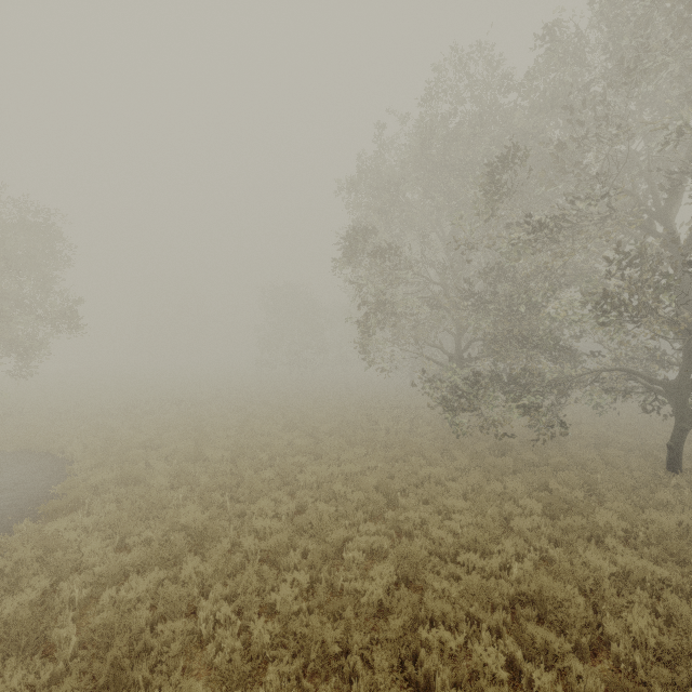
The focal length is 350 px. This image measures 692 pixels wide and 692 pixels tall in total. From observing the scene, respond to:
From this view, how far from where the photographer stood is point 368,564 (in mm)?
7277

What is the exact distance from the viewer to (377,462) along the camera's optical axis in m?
12.7

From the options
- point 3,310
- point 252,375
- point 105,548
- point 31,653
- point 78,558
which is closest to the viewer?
point 31,653

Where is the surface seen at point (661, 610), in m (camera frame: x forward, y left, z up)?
(5.85, -5.33, -4.47)

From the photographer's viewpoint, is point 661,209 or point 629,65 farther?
point 661,209

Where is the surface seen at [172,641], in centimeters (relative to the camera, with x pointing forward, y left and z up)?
(476, 239, -407)

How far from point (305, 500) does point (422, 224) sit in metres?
16.1

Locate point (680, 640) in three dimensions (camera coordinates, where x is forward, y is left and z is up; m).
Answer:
(4.86, -4.70, -4.13)

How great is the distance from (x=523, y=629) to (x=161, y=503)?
27.5ft

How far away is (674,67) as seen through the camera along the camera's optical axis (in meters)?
8.84

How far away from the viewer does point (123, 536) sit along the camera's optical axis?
7.71 metres

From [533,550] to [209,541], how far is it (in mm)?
7088

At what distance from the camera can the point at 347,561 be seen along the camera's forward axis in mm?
6984

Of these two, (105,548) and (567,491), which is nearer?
(105,548)

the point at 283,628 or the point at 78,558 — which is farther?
the point at 78,558

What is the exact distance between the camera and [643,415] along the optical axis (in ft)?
69.6

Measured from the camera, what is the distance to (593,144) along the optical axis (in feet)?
32.7

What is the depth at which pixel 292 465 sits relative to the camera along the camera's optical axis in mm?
12008

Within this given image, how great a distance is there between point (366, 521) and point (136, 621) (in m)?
5.22

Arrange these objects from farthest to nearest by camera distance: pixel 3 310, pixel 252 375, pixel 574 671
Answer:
pixel 252 375 → pixel 3 310 → pixel 574 671
